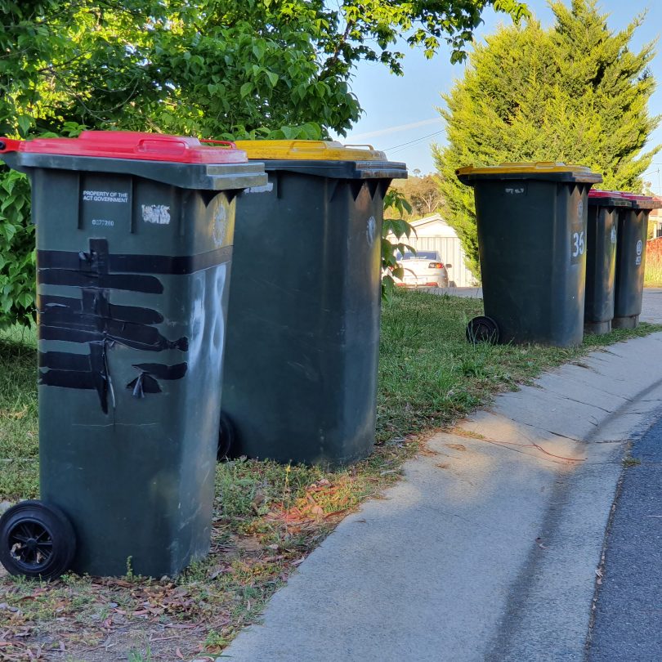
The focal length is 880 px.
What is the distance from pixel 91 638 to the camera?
2.96m

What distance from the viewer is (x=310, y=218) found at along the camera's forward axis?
15.4 feet

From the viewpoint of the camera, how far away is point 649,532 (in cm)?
444

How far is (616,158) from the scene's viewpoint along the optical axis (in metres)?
23.5

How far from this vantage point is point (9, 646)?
286 centimetres

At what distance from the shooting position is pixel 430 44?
46.3ft

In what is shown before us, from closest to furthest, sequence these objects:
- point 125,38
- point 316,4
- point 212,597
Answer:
point 212,597, point 125,38, point 316,4

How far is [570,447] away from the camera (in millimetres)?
6188

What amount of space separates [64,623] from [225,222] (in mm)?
1657

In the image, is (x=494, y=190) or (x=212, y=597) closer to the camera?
(x=212, y=597)

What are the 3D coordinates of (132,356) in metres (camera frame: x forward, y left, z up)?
(3.29, 0.74, -0.10)

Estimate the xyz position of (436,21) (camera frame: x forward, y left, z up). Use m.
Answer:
(13.95, -1.68, 4.91)

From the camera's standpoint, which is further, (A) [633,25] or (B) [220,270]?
(A) [633,25]

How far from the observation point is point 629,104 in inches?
926

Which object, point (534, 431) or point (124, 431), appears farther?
point (534, 431)

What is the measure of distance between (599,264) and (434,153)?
620 inches

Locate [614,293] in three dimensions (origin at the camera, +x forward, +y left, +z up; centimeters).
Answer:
(1145, -369, 48)

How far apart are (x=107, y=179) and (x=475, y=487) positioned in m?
2.71

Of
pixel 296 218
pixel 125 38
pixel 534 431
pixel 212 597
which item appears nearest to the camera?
pixel 212 597

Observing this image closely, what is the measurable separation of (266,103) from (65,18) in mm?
1867

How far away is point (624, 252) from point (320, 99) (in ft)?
19.4

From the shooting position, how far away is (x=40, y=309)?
11.1 ft

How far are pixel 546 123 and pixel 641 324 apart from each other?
41.8ft
